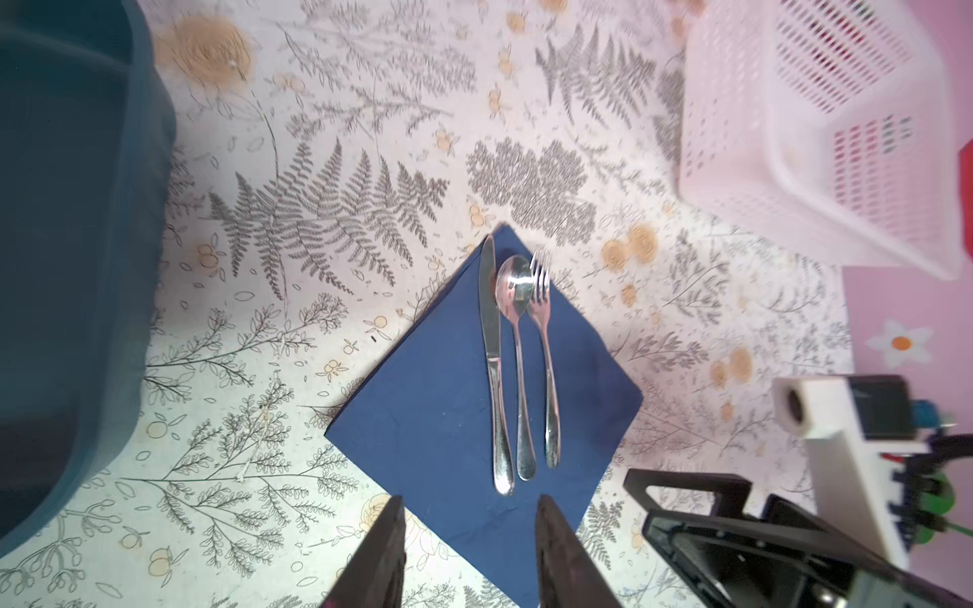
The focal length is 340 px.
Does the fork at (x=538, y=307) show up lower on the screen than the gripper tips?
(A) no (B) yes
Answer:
A
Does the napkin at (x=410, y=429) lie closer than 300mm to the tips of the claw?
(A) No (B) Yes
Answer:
B
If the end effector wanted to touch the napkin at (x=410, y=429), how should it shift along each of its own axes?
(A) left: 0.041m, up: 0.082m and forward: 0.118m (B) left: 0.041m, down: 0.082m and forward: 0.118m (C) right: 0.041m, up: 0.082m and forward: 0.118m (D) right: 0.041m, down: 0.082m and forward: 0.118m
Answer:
B
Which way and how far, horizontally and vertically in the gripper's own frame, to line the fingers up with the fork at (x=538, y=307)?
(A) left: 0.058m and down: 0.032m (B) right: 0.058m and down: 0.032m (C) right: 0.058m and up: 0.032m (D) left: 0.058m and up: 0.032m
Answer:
B
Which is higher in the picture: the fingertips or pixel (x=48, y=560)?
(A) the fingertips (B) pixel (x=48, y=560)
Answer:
A
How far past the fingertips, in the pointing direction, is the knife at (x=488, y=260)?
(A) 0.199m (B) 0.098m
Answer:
A
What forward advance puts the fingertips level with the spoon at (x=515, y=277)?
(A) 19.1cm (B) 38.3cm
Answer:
A
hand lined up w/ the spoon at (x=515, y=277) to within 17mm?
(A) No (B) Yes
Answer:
A
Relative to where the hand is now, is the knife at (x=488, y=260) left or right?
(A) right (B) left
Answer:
A
